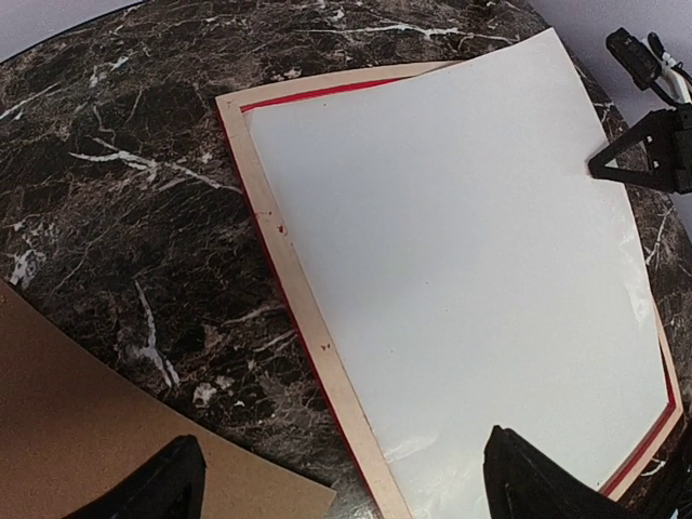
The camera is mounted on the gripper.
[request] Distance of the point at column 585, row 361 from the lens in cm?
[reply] 26.2 cm
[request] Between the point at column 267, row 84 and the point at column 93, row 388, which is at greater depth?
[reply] the point at column 267, row 84
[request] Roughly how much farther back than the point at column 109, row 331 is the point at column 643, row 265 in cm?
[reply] 10.2 cm
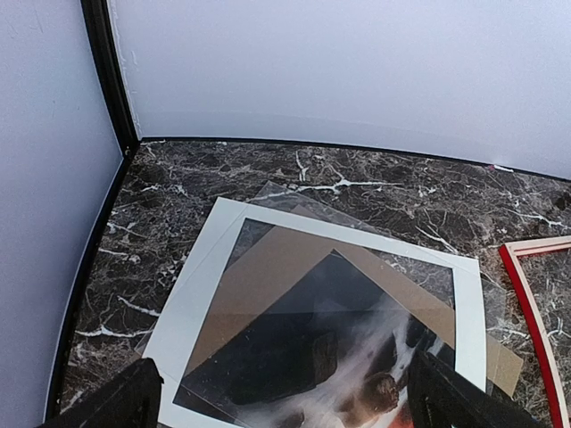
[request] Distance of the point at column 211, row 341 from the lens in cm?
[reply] 31.0 cm
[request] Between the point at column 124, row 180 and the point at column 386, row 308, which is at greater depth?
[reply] the point at column 124, row 180
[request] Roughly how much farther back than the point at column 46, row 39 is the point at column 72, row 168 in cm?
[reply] 10.6 cm
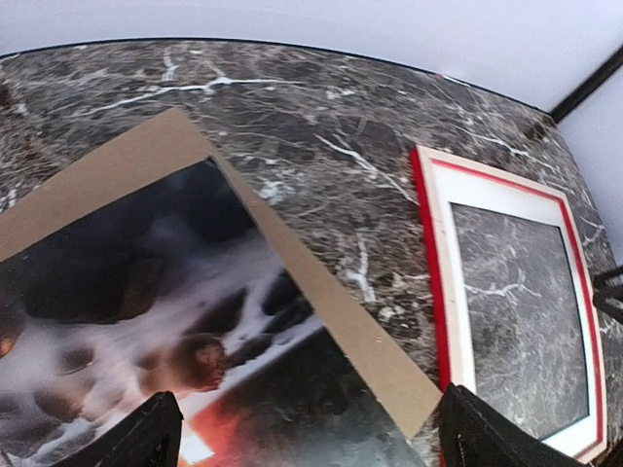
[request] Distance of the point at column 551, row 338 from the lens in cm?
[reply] 34.9 cm
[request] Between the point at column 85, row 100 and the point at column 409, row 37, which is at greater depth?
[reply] the point at column 409, row 37
